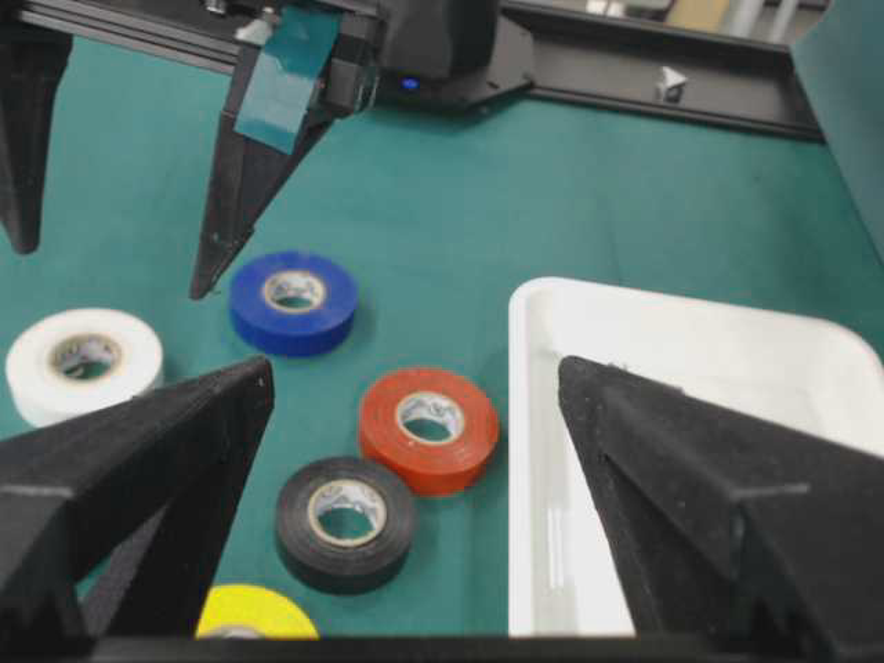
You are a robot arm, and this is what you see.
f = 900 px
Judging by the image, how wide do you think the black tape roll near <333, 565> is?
Close to 6.2 cm.
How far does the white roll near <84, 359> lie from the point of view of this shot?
I'd estimate 47.0 cm.
